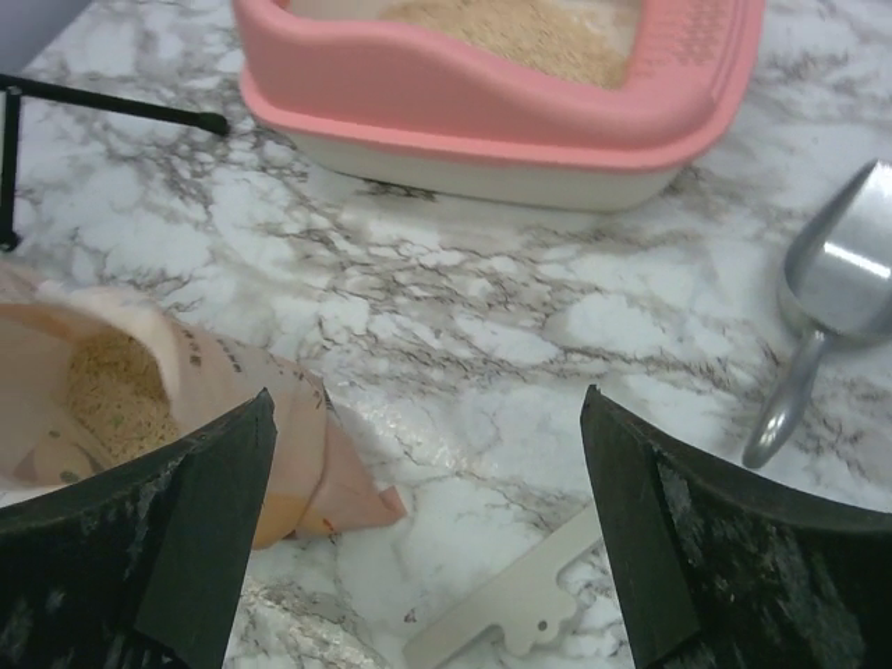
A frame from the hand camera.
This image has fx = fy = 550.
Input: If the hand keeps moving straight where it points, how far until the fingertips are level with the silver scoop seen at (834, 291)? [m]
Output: 0.167m.
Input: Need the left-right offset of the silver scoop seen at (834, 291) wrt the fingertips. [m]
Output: 0.258m right.
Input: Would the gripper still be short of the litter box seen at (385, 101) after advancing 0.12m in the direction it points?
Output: Yes.
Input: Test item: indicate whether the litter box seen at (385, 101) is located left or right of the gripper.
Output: Left.
